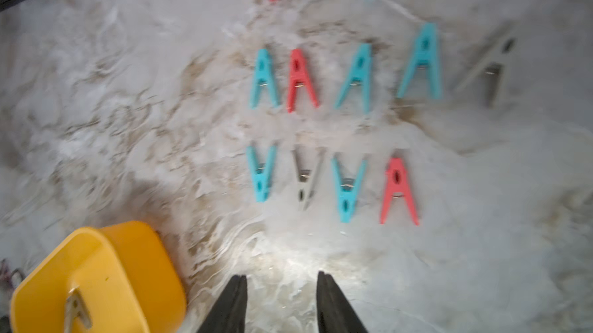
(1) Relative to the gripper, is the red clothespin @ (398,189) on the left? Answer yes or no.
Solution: no
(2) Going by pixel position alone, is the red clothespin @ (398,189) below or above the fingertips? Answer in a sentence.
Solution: The red clothespin @ (398,189) appears above the fingertips in the frame.
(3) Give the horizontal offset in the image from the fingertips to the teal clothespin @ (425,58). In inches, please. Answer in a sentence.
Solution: The left/right displacement of the teal clothespin @ (425,58) relative to the tool tip is 4.4 in to the right.
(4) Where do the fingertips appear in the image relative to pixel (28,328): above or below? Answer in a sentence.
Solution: In the image, the fingertips are above pixel (28,328).
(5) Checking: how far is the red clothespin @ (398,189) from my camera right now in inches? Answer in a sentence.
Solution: In this image, the depth of the red clothespin @ (398,189) is roughly 7.4 in.
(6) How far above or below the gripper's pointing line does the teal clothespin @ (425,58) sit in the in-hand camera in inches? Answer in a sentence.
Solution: The vertical component of the teal clothespin @ (425,58)'s offset from the gripper axis, in the wrist image, is 3.0 in up.
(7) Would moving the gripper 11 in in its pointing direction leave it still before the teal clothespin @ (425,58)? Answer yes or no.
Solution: no
